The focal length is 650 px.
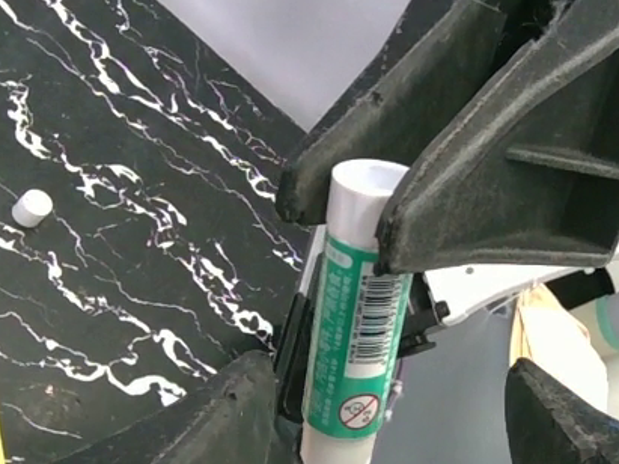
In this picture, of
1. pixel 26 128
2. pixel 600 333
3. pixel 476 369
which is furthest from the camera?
pixel 600 333

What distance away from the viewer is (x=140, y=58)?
0.656 m

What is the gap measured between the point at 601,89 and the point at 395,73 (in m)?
0.051

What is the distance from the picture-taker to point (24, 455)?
42.9cm

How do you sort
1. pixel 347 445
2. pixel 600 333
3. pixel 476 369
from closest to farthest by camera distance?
pixel 347 445, pixel 476 369, pixel 600 333

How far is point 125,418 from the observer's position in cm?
48.5

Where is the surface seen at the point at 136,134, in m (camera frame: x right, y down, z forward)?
(-0.150, -0.085, 0.610)

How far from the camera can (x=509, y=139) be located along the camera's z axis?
126 mm

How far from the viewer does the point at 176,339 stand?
1.784 ft

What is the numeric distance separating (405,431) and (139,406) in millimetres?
308

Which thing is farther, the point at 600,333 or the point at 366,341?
the point at 600,333

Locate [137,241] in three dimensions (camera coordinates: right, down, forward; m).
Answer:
(-0.139, 0.009, 0.560)

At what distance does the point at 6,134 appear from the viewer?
0.524 meters

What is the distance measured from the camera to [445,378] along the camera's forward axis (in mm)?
770

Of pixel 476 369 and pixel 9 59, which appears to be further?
pixel 476 369

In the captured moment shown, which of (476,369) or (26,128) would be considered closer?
(26,128)

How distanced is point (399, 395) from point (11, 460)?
0.399 metres

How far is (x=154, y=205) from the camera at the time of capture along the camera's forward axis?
0.589 m

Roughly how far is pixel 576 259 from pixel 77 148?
48.4cm

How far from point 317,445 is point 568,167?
85 mm

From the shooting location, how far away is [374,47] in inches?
28.53

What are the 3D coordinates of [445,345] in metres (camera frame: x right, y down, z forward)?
(0.171, 0.143, 0.800)

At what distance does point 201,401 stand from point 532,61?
0.090 metres
